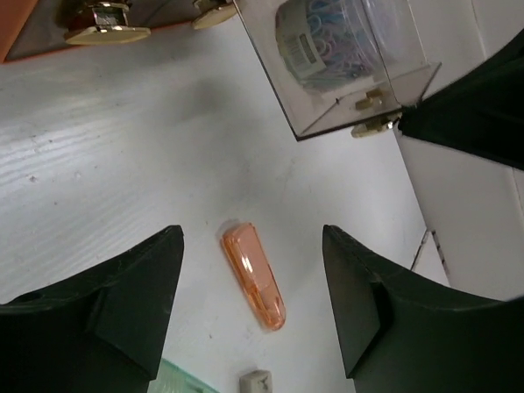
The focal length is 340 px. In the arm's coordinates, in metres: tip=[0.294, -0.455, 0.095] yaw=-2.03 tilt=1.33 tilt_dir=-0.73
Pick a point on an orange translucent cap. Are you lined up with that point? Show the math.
Orange translucent cap: pixel (242, 246)
Where the gripper would land if it went straight down: (153, 251)
Offset right in the image ≈ 0.060 m
Offset up in the image ≈ 0.009 m
Image right, in the arm's axes = (cos(yaw), sin(yaw)) = (cos(-2.03), sin(-2.03)) = (-0.443, -0.896)
Image up, in the arm's axes = (-sin(yaw), cos(yaw)) = (0.896, -0.443)
Move = offset right * image right + offset up * image up = 0.060 * (-0.443, -0.896) + 0.009 * (0.896, -0.443) = (-0.019, -0.058) m
Goal = tip + move = (0.294, -0.455) + (-0.019, -0.058) = (0.275, -0.513) m
Distance to move = sqrt((-0.019)^2 + (-0.058)^2) = 0.061 m
Lined up (within 0.02 m)? 0.061 >= 0.02, so no
